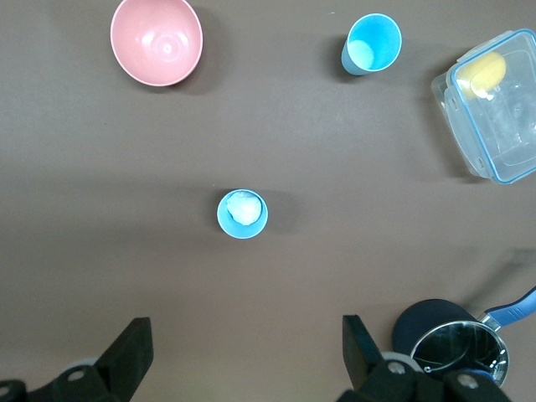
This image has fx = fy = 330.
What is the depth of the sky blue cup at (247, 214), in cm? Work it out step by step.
Real span ≈ 8.3 cm
Opposite edges: (217, 214), (267, 214)
Apparent span = 267 - 217 = 50 px
Distance from the camera = focal length · real span / apparent span = 330 · 8.3 / 50 = 54.8 cm
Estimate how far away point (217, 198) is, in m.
0.57
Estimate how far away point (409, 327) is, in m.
0.57
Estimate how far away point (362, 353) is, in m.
0.12
